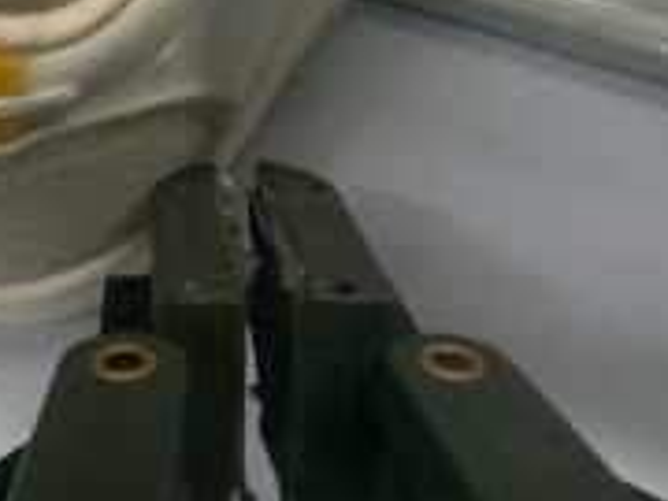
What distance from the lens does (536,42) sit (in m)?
0.152

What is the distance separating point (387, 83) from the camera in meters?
0.144

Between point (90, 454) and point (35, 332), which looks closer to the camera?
point (90, 454)

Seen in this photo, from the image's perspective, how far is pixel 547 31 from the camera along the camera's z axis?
0.151 m

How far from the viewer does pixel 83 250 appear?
92 mm

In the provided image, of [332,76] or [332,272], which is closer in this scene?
[332,272]

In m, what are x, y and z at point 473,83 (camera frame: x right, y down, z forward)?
(0.023, -0.029, 0.146)

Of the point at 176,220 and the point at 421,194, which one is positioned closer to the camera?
the point at 176,220

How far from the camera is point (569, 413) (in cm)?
12.5

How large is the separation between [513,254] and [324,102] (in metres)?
0.040

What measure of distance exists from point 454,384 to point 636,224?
8.0 centimetres

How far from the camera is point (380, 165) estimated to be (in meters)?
0.138

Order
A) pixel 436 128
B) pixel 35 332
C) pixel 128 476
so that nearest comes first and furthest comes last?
pixel 128 476 < pixel 35 332 < pixel 436 128

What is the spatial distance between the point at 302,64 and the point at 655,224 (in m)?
0.062

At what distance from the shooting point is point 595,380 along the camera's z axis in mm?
127

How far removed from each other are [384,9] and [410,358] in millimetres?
96

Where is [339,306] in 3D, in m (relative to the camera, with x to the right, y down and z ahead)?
(0.000, 0.005, 0.074)

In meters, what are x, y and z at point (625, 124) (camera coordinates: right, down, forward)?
(0.047, -0.021, 0.145)

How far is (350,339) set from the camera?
7.5 centimetres

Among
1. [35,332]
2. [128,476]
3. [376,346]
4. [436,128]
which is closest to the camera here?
[128,476]

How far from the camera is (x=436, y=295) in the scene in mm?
130

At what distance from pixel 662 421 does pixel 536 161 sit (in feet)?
0.141
